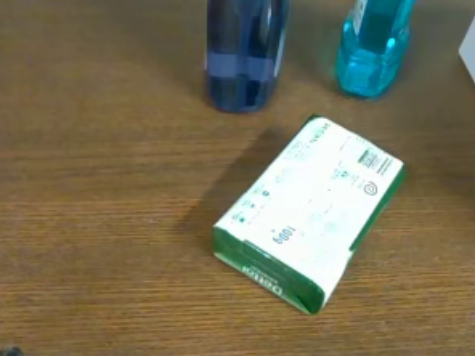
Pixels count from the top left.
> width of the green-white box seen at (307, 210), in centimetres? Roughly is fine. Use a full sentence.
The physical width of the green-white box seen at (307, 210) comes out to 5 cm.
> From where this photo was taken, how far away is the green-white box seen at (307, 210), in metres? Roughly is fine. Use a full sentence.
The z-distance from the camera to the green-white box seen at (307, 210) is 0.23 m.
